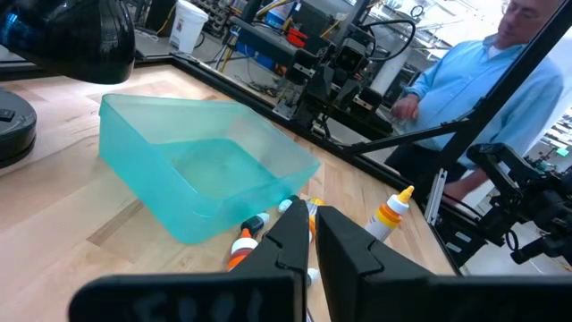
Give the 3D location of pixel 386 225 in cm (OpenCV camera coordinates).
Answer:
(13.5, 8.5, 39.9)

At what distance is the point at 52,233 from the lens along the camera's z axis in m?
0.235

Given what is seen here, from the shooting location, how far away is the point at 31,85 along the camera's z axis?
385 mm

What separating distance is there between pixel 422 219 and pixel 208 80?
0.651 meters

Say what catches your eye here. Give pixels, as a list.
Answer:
- light blue shirt [487, 85]

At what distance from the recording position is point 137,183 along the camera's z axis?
30.9 centimetres

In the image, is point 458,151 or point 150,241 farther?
point 458,151

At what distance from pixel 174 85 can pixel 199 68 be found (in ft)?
0.566

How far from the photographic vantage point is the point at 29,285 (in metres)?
0.198

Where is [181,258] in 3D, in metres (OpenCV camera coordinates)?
(-0.102, 0.090, 0.275)

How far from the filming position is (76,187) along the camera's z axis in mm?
284

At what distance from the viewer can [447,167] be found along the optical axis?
0.770 m

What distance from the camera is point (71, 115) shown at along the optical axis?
0.371 m

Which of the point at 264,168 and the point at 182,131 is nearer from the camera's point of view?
the point at 182,131

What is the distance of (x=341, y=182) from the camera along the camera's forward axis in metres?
0.657

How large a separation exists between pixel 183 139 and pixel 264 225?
0.651 feet

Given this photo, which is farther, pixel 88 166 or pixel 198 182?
pixel 198 182

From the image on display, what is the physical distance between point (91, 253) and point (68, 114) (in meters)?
0.225
